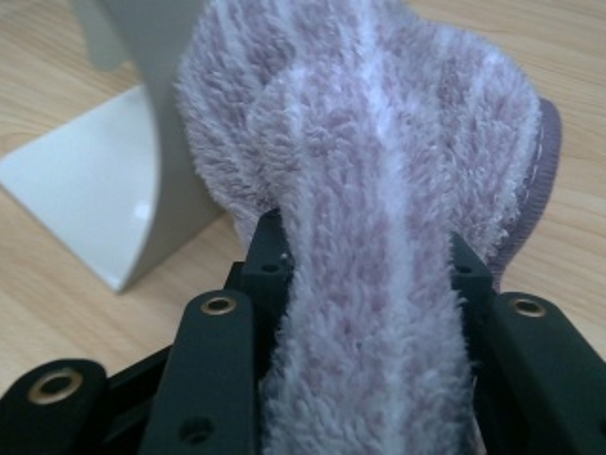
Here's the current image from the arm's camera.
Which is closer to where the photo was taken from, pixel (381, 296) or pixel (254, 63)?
Pixel (381, 296) is nearer the lens.

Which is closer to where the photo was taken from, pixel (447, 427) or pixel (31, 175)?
Pixel (447, 427) is nearer the lens.

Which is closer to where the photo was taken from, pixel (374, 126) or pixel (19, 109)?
Pixel (374, 126) is nearer the lens.

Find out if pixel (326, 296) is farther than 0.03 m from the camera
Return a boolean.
True

